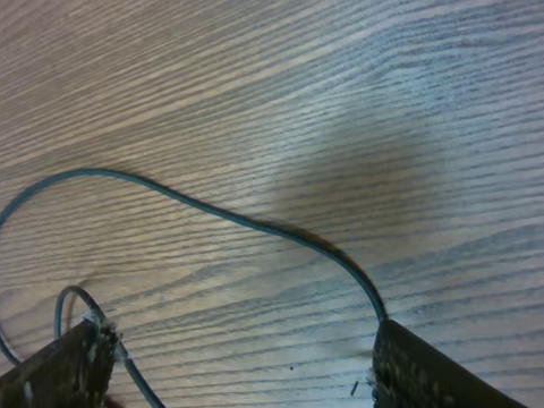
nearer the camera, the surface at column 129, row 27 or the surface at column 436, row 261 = The surface at column 436, row 261
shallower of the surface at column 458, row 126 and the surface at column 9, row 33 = The surface at column 458, row 126
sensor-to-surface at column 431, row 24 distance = 16.9 cm
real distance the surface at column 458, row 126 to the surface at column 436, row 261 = 6.4 cm
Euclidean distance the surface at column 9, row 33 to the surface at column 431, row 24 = 26.5 cm
